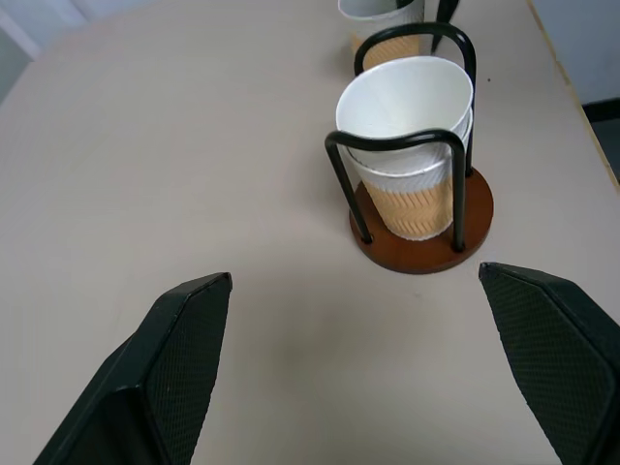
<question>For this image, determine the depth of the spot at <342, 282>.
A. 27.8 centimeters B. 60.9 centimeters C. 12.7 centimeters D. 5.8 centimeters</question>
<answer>A.</answer>
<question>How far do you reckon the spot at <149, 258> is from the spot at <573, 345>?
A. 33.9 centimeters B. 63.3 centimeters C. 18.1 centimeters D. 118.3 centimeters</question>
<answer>A.</answer>
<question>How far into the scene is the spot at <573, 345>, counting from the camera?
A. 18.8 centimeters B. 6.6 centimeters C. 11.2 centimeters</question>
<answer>B.</answer>
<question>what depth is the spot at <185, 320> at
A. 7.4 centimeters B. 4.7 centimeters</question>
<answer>A.</answer>
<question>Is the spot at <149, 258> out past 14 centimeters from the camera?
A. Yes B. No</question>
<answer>A.</answer>
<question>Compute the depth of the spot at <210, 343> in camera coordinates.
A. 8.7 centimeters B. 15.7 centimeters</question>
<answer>A.</answer>
